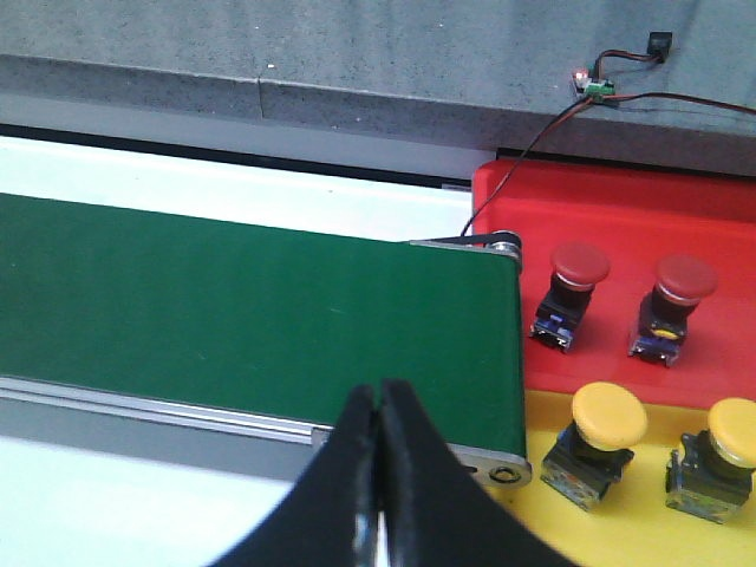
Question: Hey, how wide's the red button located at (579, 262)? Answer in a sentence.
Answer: The red button located at (579, 262) is roughly 3.6 centimeters across.

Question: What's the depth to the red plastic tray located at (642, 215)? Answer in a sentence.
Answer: The image puts the red plastic tray located at (642, 215) at a depth of 53.8 centimeters.

